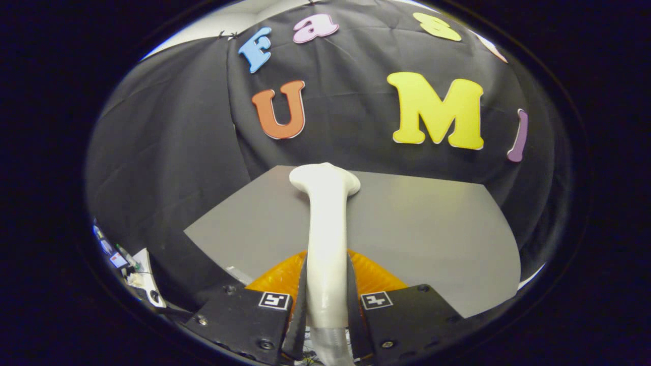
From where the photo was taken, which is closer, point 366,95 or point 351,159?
point 366,95

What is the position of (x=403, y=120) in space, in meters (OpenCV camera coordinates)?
(0.251, -0.257, 0.481)

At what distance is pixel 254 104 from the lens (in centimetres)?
66.7

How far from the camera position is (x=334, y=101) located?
0.54m

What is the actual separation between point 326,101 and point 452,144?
0.50 meters

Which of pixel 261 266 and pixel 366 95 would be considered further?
pixel 366 95

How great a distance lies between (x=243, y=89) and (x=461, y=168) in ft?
3.55

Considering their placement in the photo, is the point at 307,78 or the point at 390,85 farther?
the point at 307,78

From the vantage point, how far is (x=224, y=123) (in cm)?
67.2

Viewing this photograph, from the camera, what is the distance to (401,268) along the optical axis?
0.442 ft

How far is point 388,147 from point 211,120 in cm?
84.3

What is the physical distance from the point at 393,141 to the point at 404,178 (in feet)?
1.00

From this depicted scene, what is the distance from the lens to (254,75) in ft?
1.85

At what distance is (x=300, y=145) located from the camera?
701 millimetres

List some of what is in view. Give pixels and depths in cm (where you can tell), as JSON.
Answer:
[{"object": "steamer", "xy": [326, 239]}, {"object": "grey table", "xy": [433, 229], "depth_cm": 17.6}]

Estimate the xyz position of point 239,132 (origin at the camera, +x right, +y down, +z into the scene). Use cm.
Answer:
(-49.4, -33.1, 74.8)

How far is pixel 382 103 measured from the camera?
48.3cm

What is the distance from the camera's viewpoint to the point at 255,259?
15.7 cm
